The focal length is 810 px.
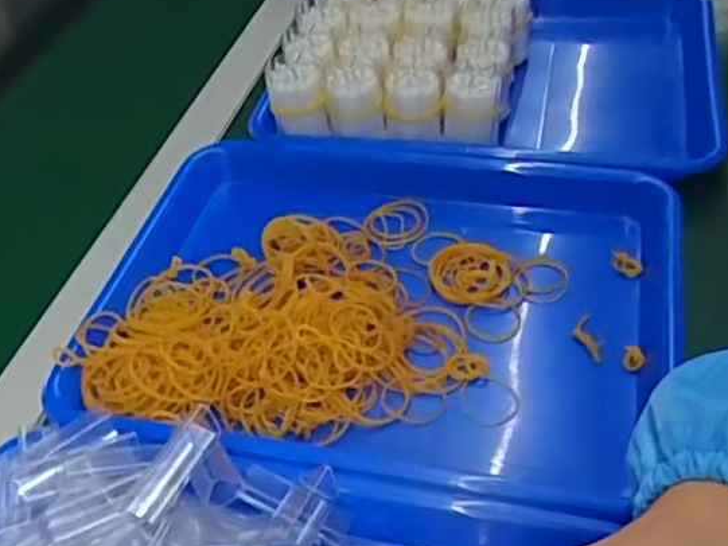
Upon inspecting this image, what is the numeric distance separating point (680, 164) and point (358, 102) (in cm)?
21.4

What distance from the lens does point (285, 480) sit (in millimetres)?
378

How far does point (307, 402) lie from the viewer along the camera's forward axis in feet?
1.398

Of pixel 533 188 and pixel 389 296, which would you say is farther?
pixel 533 188

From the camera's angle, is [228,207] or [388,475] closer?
[388,475]

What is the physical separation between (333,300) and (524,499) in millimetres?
160

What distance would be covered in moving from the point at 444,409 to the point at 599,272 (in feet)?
0.464

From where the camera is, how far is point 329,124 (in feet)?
1.890

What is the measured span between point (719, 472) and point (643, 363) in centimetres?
15.4

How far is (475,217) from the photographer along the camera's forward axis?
539mm

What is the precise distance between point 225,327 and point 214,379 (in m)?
0.046

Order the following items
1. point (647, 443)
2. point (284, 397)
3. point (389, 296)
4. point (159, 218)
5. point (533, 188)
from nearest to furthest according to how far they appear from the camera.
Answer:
point (647, 443) < point (284, 397) < point (389, 296) < point (533, 188) < point (159, 218)

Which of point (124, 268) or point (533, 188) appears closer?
point (533, 188)

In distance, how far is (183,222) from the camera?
0.593 m

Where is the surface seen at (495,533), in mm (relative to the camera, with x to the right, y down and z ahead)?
(60, 118, 363)

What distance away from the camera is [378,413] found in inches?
16.98

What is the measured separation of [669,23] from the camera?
0.664m

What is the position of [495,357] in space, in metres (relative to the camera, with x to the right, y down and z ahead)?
(0.074, 0.047, 0.455)

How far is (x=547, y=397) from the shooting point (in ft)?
1.419

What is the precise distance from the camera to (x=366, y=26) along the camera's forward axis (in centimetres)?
60.0

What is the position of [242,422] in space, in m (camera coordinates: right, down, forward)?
(-0.065, 0.080, 0.433)

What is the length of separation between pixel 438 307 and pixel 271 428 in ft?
0.404

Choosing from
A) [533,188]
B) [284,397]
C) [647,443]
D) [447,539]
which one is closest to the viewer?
[647,443]
